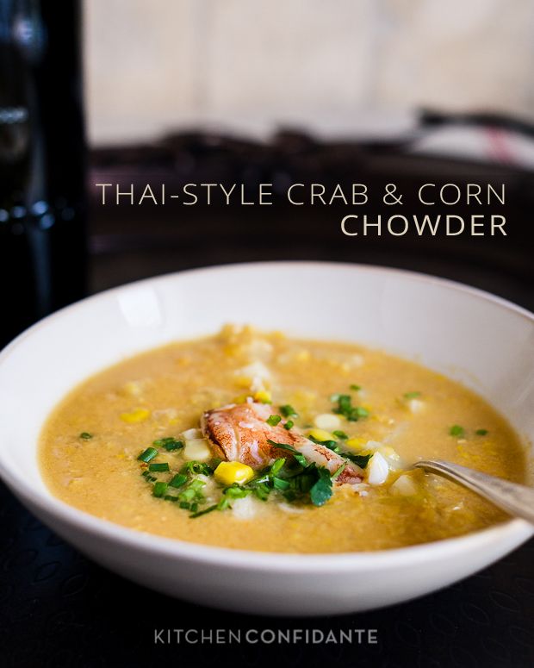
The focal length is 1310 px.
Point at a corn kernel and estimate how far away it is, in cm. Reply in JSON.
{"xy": [233, 473], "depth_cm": 36.0}
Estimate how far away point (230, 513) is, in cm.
34.8
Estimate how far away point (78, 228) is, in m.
0.50
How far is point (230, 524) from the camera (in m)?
0.34
